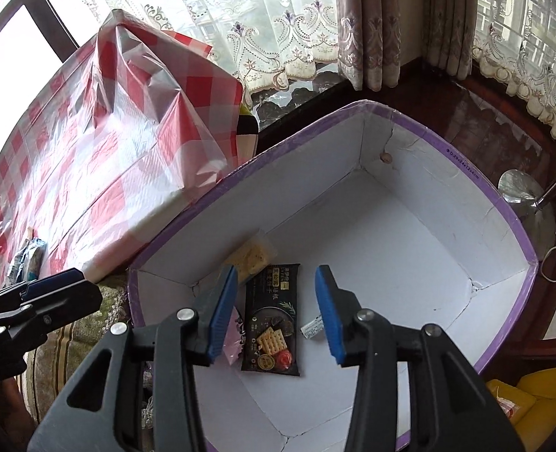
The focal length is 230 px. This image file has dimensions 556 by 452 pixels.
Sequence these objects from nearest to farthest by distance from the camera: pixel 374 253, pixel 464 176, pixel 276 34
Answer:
1. pixel 464 176
2. pixel 374 253
3. pixel 276 34

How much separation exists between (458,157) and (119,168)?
345 mm

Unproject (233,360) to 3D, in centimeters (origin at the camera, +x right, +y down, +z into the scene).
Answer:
(-4.7, 14.3, 21.6)

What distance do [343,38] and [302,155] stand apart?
882 mm

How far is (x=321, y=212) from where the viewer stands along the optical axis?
289 millimetres

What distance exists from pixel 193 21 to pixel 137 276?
0.745 m

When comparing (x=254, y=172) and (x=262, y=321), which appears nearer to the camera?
(x=254, y=172)

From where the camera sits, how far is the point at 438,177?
0.628 ft

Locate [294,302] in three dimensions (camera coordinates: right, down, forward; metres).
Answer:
(0.018, 0.083, 0.243)

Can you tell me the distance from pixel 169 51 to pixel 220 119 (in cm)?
17.0

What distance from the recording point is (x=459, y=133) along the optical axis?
85.5 cm

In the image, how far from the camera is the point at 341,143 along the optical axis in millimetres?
238

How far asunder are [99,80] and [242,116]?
30.6 cm

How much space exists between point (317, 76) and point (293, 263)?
3.451 feet

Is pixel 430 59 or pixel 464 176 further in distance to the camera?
pixel 430 59

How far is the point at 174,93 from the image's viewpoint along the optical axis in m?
0.190

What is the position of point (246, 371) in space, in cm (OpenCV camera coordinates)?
(-3.5, 16.3, 22.3)

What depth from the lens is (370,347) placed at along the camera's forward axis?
2.50 inches

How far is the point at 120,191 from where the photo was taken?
19.5cm

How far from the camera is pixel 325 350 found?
0.729 ft

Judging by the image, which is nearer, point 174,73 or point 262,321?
point 262,321

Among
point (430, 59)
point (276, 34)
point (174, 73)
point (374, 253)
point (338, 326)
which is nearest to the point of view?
point (338, 326)

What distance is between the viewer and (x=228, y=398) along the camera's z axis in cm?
19.4
